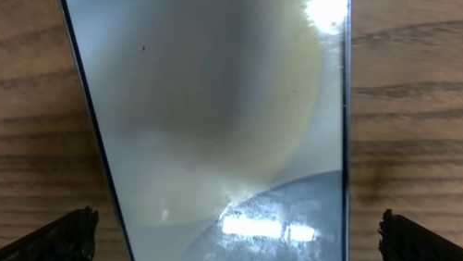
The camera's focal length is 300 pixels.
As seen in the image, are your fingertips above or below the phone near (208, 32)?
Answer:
below
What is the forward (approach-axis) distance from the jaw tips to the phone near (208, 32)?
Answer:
approx. 1.4 cm
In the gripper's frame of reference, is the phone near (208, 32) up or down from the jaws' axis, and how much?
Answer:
up by 5.8 cm
